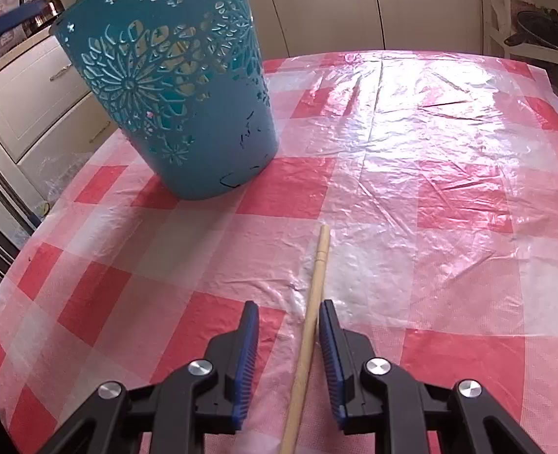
Question: Could you estimate how far the table @ 486,252 is from the camera? Answer in centimeters. Just the number.
Answer: 12

Question: Need depth of the surface at 312,415 from the camera. Answer in centimeters. Just the number.
Answer: 10

Question: I'd like the distance from the camera to the surface at 103,174. Answer in centimeters. Just the number.
Answer: 29

Question: Guess how far the surface at 217,424 is from the lens. Answer in centimeters. Just the number.
Answer: 6

